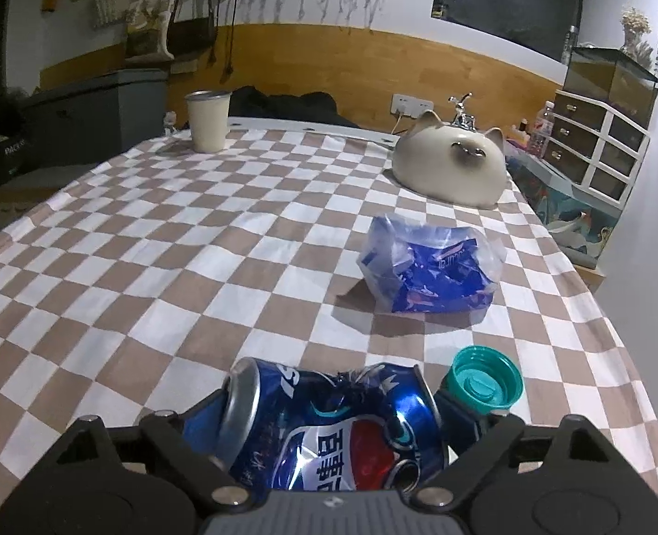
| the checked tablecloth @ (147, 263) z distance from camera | 27.6 cm |
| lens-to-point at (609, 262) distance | 88.8 cm |
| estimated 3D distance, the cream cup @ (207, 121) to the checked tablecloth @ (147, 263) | 35.4 cm |
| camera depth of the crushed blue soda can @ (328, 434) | 11.4 cm |
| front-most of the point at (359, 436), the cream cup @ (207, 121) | The point at (359, 436) |
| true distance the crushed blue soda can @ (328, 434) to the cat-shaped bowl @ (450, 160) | 42.4 cm |
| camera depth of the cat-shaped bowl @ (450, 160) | 44.3 cm |
